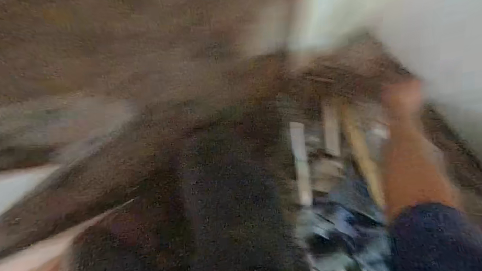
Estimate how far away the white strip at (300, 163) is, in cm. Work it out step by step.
Edges: (295, 122), (307, 205)
True span ≈ 21.8 cm
Span in the image = sqrt((307 - 295)^2 + (205 - 122)^2) = 84 px
Focal length ≈ 260 px
Distance from the camera = focal length * true span / span in the image = 260 * 21.8 / 84 = 67.5 cm
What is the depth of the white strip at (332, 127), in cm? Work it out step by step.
Edges: (330, 98), (334, 156)
True span ≈ 14.2 cm
Span in the image = sqrt((334 - 330)^2 + (156 - 98)^2) = 58 px
Distance from the camera = focal length * true span / span in the image = 260 * 14.2 / 58 = 63.7 cm
